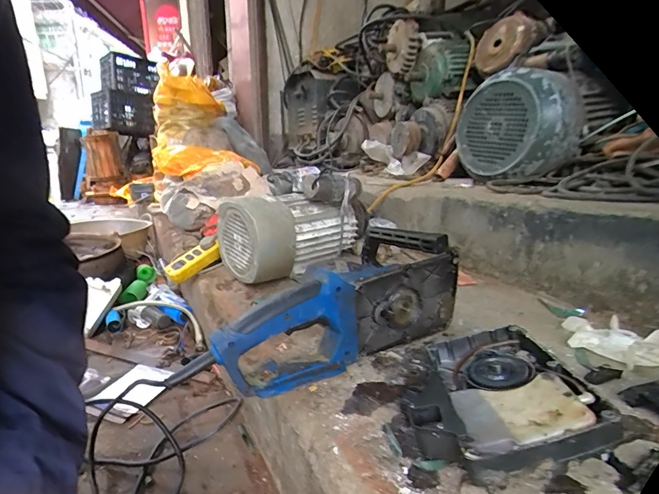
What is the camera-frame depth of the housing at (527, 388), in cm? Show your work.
Opposite edges: (422, 453), (611, 404)
Actual span across the line of sight ~ 20.4 cm
Span in the image = sqrt((611 - 422)**2 + (453 - 404)**2) = 195 px
Focal length ~ 390 px
Depth = focal length * actual span / span in the image = 390 * 20.4 / 195 = 40.8 cm
